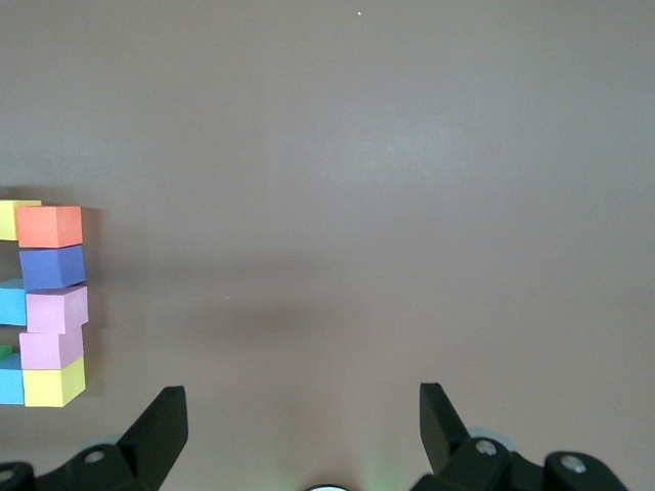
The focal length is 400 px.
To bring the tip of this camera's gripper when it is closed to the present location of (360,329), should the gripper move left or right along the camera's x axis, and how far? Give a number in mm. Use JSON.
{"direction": "right", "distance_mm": 63}

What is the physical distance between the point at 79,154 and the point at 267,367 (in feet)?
1.54

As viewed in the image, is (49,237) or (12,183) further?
(12,183)

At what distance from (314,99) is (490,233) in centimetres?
35.7

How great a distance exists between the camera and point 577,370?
0.68 meters

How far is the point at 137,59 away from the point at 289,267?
15.96 inches

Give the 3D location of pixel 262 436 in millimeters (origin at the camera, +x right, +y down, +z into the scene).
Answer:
(-120, 338, 703)

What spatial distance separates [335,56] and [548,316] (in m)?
0.55

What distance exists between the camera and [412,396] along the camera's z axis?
689 mm

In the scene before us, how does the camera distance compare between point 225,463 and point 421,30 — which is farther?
point 225,463

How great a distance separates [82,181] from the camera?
643 millimetres

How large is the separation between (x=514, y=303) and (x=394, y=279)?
0.21 metres

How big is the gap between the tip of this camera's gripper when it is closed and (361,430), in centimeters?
60.0

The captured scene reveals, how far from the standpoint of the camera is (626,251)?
2.130ft

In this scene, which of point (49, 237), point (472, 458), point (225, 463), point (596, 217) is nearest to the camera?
point (472, 458)

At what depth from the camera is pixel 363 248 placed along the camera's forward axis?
2.147ft

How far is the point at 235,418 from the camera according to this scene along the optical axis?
0.70 m

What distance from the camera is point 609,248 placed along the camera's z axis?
64.9cm

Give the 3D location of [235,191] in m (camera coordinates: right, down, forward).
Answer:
(-0.153, -0.090, 0.643)

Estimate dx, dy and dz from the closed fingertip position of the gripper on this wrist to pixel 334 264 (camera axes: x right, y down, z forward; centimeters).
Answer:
(1.8, -3.1, 49.5)

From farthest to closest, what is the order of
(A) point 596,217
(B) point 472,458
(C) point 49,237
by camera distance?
(A) point 596,217 → (C) point 49,237 → (B) point 472,458

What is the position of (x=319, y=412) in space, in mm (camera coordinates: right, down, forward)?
(-18, 292, 695)

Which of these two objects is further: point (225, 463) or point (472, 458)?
point (225, 463)

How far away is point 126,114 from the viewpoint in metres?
0.63

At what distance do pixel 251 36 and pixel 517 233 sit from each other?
1.734ft

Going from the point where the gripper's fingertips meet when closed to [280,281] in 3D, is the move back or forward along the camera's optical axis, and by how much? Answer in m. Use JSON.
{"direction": "forward", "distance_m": 0.500}

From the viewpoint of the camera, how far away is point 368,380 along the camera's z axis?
68.6 centimetres
